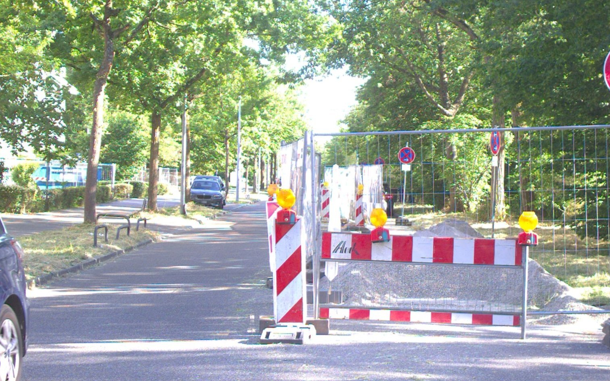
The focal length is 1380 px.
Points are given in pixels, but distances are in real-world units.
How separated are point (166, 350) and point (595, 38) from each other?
1519 cm

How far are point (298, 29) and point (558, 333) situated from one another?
34462 mm

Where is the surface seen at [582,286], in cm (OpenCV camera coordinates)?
(374, 128, 1866)

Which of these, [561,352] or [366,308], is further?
[366,308]

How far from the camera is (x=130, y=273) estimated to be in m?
23.5

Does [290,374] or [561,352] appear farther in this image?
[561,352]

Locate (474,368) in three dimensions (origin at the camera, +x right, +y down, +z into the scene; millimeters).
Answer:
(1398, 1458, 11429)

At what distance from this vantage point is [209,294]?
1887 cm

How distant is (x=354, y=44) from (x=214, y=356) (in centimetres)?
4028

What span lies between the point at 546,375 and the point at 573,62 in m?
15.6

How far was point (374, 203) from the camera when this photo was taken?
138ft

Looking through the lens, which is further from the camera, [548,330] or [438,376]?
[548,330]

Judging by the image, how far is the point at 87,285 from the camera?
20.7m

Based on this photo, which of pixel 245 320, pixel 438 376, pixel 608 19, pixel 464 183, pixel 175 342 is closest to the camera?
pixel 438 376

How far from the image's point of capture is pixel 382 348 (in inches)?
505

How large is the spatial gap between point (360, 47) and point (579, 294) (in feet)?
114

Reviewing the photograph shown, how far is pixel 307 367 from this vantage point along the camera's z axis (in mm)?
11218

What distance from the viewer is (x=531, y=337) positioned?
1375 centimetres

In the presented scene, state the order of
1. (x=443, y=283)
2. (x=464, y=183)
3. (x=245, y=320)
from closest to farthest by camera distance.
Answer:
(x=245, y=320), (x=443, y=283), (x=464, y=183)

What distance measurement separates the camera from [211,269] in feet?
78.9

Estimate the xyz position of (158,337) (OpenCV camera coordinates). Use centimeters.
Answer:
(-147, 146, 1380)

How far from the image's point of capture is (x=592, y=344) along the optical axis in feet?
43.7

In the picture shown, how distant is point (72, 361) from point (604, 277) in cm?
990
